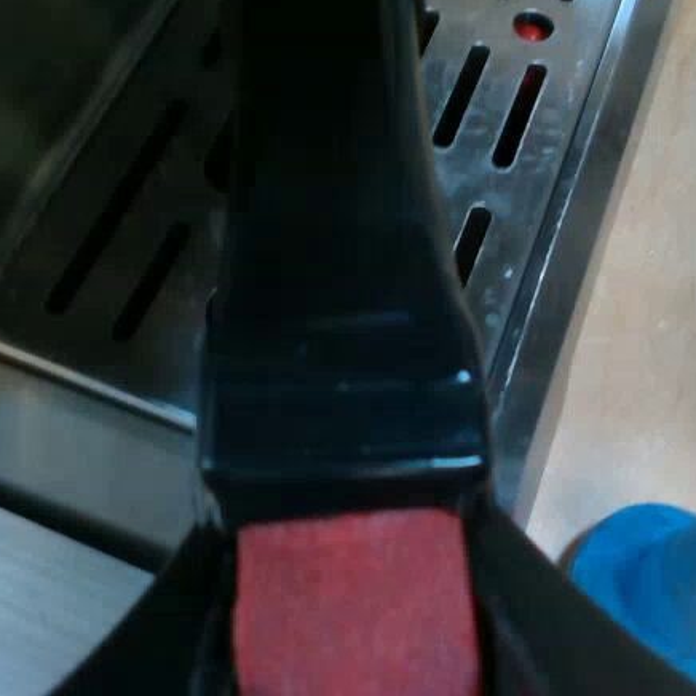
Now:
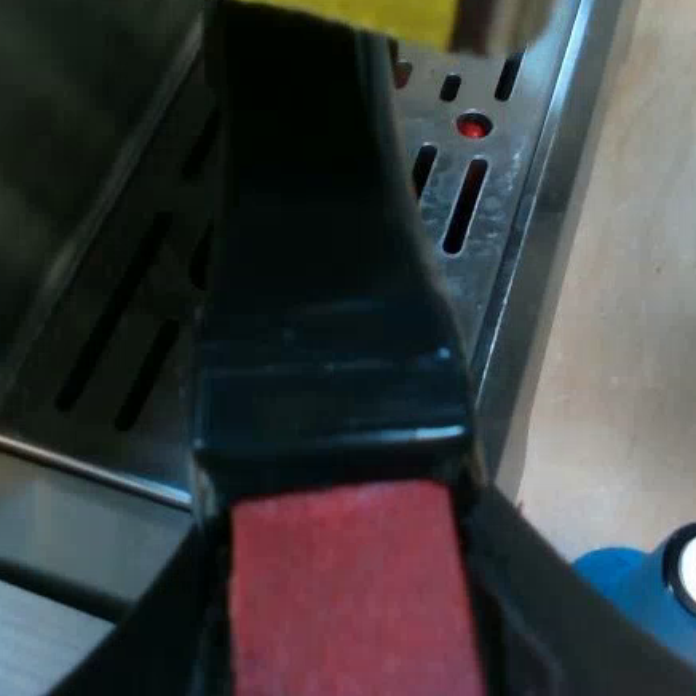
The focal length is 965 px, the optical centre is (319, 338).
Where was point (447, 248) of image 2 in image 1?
[497, 160]
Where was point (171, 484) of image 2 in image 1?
[175, 403]
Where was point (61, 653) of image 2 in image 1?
[39, 584]
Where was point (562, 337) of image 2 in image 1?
[607, 274]
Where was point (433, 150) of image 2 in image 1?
[485, 51]
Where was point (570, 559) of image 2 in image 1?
[603, 514]
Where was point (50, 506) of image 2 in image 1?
[35, 420]
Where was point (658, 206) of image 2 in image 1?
out of view
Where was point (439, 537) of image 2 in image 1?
moved
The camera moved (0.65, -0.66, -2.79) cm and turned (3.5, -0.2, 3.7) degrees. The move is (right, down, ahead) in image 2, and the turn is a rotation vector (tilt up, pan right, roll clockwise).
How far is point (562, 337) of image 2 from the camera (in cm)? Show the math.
In image 1: (607, 274)
Lens distortion: small
With the camera's turn undone = (607, 274) rotated by (-3.5, 0.2, -3.7) degrees = (607, 314)
Disparity in x = 607 - 562 = 45 px
Pixels from centre = 607 - 319 = 288 px
Depth = (focal length * move right - pixels from centre * move ahead) / disparity = (965 * 0.65 - 288 * (-2.79)) / 45 = (627.25 - (-803.52)) / 45 = 1430.77 / 45 = 31.8 cm
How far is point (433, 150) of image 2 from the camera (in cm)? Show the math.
In image 1: (485, 51)
Lens distortion: small
With the camera's turn undone = (485, 51) rotated by (-3.5, 0.2, -3.7) degrees = (469, 104)
Disparity in y = 104 - 150 = -46 px
Pixels from centre = 104 - 338 = -234 px
Depth = (focal length * move down - pixels from centre * move ahead) / disparity = (965 * (-0.66) - (-234) * (-2.79)) / (-46) = (-636.9 - 652.86) / (-46) = -1289.76 / (-46) = 28.0 cm
